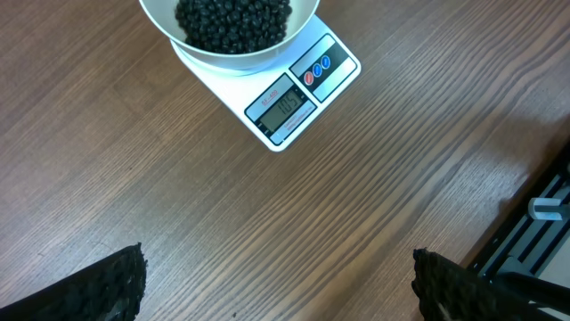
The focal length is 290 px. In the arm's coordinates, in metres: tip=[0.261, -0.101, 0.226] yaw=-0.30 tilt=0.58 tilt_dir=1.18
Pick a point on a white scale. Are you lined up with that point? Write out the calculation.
White scale: pixel (278, 97)
Spot straight below the gripper: (272, 215)
Error right in the picture: about 0.004 m
Error up in the picture: about 0.132 m
Picture right, in the arm's axes = (cos(yaw), sin(yaw)) = (cos(-0.30), sin(-0.30)) = (0.955, -0.296)
Picture up, in the arm's axes = (-sin(yaw), cos(yaw)) = (0.296, 0.955)
Move = error right * picture right + error up * picture up = 0.004 * (0.955, -0.296) + 0.132 * (0.296, 0.955) = (0.043, 0.125) m
New position = tip + move = (0.261, -0.101) + (0.043, 0.125) = (0.304, 0.024) m
Length of the move = sqrt(0.043^2 + 0.125^2) = 0.132 m
Lined up (within 0.02 m)? 0.132 >= 0.02, so no
